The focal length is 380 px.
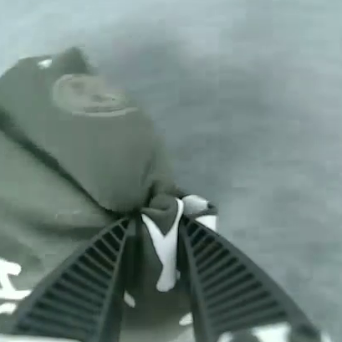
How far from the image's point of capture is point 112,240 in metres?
0.118

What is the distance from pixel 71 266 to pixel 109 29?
260mm

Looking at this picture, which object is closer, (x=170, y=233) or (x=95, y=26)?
(x=170, y=233)

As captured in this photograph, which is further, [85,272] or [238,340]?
[85,272]

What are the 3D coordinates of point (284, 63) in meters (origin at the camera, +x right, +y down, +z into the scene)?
(0.090, -0.084, 0.294)

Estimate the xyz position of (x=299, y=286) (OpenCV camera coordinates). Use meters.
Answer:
(0.092, 0.082, 0.270)

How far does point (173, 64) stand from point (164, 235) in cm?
21.1

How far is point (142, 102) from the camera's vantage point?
0.999 feet

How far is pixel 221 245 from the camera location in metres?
0.114

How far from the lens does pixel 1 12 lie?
0.332 m

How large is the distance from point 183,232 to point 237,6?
0.245 m

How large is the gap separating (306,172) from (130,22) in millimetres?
188

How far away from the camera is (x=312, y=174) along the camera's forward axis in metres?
0.280

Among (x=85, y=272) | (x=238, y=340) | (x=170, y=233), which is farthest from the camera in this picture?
(x=170, y=233)

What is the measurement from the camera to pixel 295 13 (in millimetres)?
299

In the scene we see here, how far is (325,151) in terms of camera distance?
28.1 cm

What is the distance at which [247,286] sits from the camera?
0.313 feet

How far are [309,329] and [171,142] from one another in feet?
0.748

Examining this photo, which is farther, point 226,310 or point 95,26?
point 95,26

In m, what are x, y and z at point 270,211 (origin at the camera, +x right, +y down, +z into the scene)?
(0.074, 0.030, 0.280)

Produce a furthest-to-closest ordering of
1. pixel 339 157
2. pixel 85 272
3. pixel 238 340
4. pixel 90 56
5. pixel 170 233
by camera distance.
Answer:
pixel 90 56 > pixel 339 157 > pixel 170 233 > pixel 85 272 > pixel 238 340

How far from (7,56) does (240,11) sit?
0.200m

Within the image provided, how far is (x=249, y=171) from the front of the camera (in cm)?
28.6
